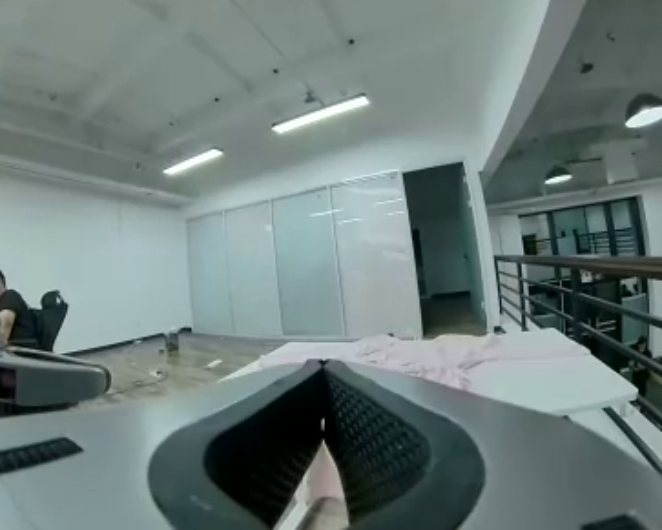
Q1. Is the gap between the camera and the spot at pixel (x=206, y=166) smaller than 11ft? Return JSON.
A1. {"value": false}

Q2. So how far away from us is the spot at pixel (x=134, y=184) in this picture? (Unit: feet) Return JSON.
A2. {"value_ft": 12.8}

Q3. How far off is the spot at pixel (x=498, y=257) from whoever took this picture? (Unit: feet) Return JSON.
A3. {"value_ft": 10.6}

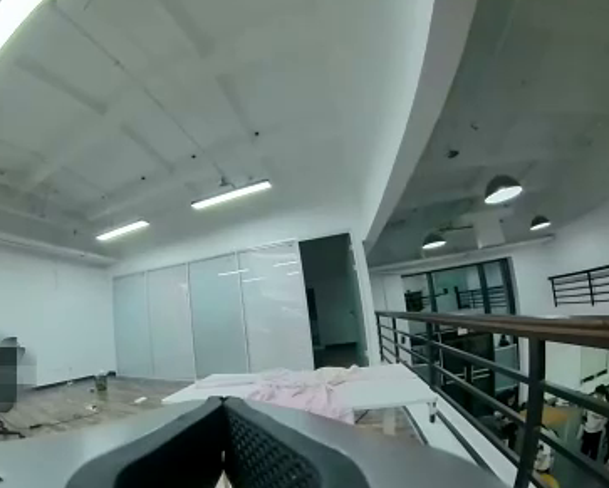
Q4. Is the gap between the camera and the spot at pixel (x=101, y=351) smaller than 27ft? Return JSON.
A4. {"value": true}

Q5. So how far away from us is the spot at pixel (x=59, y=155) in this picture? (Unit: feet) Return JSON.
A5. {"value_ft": 8.4}

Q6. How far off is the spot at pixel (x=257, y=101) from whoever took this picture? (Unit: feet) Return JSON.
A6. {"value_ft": 10.0}

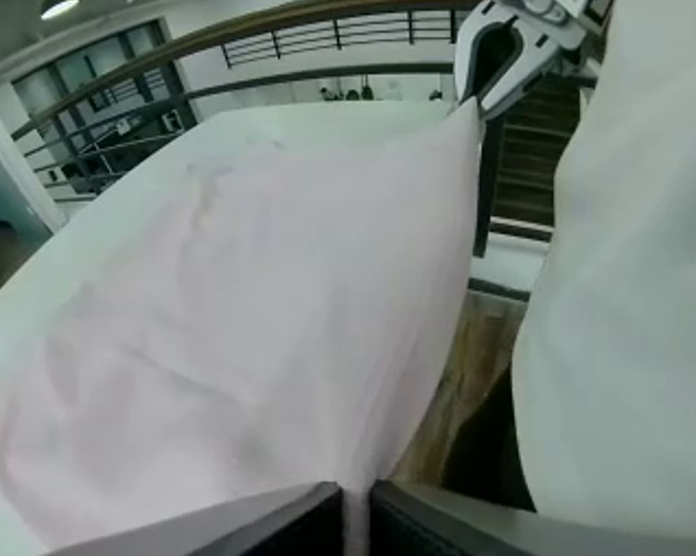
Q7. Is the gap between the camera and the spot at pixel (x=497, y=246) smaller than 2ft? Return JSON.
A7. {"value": false}

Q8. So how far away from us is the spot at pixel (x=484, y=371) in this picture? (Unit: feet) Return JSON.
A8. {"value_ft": 3.4}

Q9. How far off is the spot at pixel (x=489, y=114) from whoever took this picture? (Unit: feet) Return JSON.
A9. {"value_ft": 1.0}

